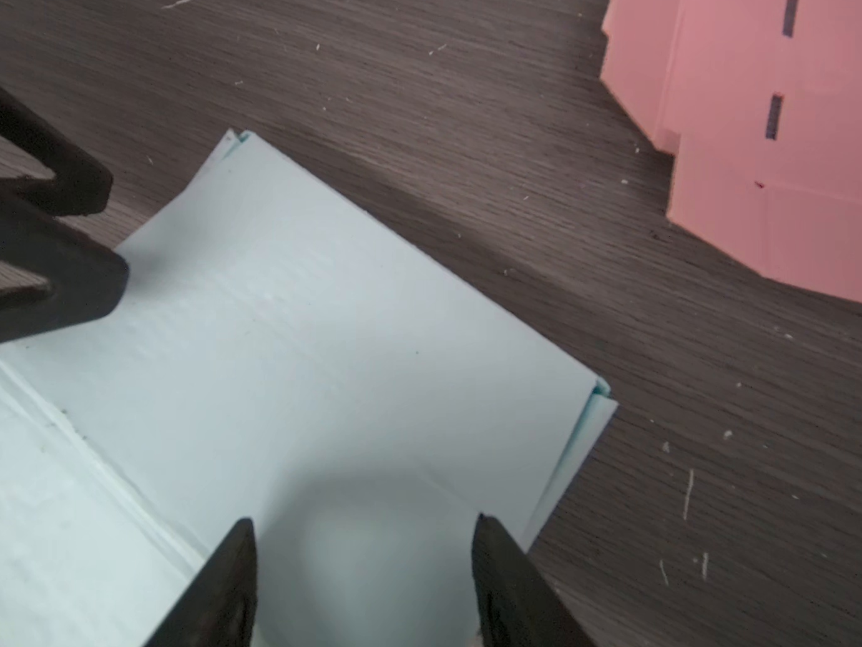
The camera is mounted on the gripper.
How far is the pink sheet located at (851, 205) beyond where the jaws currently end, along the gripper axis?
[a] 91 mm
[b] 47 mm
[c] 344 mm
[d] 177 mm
a
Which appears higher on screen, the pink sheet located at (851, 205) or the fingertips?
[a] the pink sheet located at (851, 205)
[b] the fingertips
a
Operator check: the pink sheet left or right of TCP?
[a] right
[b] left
a
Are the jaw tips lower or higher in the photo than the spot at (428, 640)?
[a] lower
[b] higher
b
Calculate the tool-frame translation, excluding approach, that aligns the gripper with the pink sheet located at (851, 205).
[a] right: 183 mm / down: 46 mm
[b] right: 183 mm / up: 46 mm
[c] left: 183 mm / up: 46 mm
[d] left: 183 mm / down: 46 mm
b
